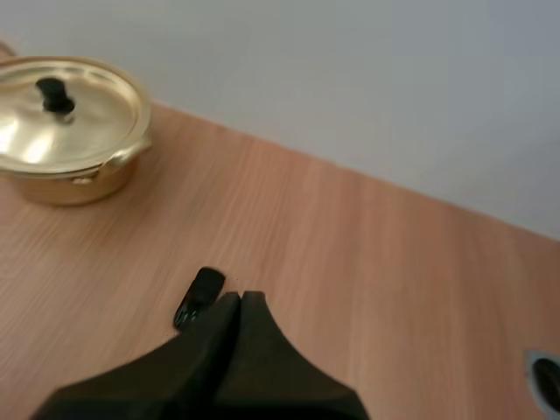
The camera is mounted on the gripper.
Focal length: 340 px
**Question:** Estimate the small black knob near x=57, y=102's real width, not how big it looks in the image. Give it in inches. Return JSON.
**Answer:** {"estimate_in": 0.8}

